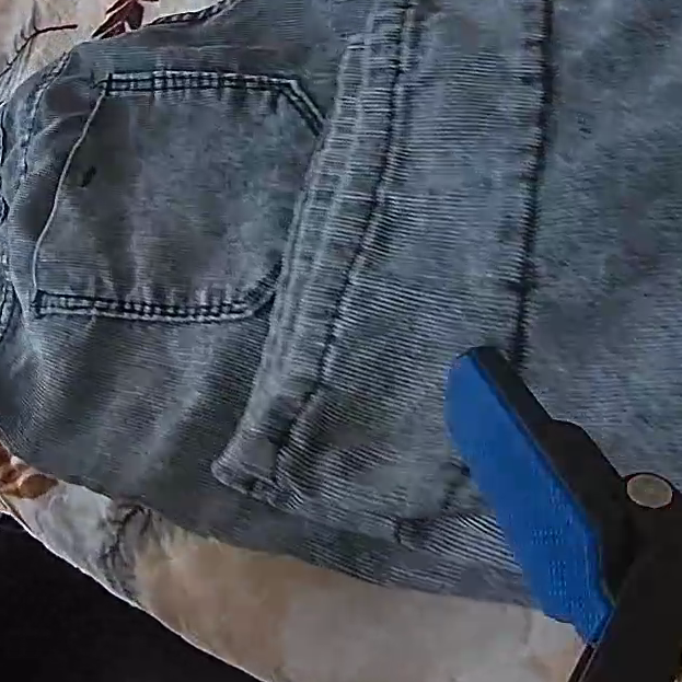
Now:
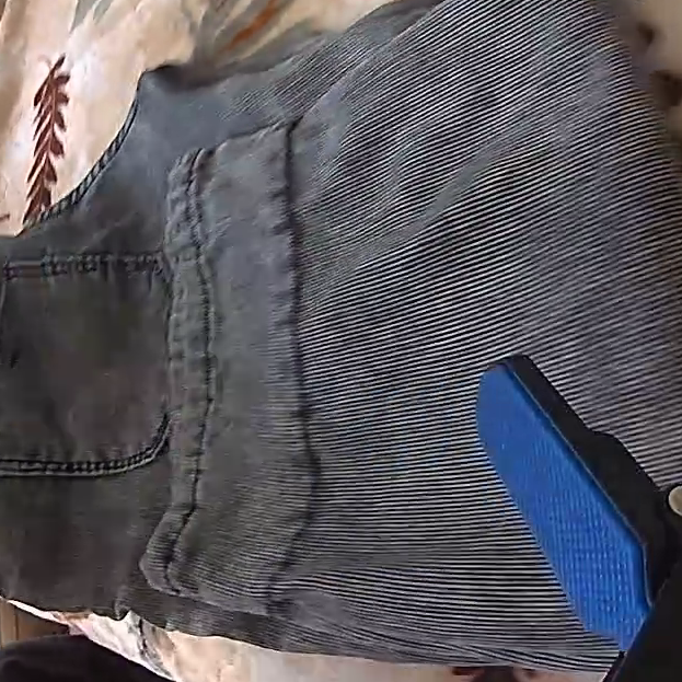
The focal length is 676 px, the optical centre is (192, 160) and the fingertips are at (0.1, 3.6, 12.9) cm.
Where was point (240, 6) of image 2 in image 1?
out of view
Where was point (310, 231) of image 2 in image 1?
[568, 89]
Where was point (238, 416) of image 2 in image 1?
[414, 278]
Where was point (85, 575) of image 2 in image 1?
[97, 440]
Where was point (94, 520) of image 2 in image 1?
[132, 375]
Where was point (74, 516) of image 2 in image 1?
[109, 366]
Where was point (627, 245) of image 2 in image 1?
out of view
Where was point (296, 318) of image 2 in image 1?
[535, 175]
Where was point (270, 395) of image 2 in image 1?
[476, 259]
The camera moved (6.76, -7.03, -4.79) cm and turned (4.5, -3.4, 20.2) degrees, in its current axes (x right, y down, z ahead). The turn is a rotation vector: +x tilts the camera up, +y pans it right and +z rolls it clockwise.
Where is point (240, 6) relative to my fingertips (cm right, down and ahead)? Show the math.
In image 1: out of view, so can't triangulate
Depth by eye: about 31.8 cm
Right of the camera: about 2.3 cm
Down from the camera: about -7.4 cm
From the fingertips = (right, down, depth) - fingertips = (2.3, -7.4, 31.8) - (0.1, 3.6, 12.9) = (2.2, -11.0, 18.9) cm
If I closed now, would that point be between the fingertips? no
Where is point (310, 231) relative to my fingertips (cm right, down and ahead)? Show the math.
In image 1: (568, 89)
Lens distortion: too large to triangulate
Depth by eye: about 21.7 cm
Right of the camera = (x - centre x) * depth / focal length = (310 - 192) * 21.7 / 676 = 3.8 cm
Down from the camera = (y - centre y) * depth / focal length = (231 - 160) * 21.7 / 676 = 2.3 cm
From the fingertips = (right, down, depth) - fingertips = (3.8, 2.3, 21.7) - (0.1, 3.6, 12.9) = (3.7, -1.3, 8.8) cm
If I closed now, would that point be between the fingertips? no
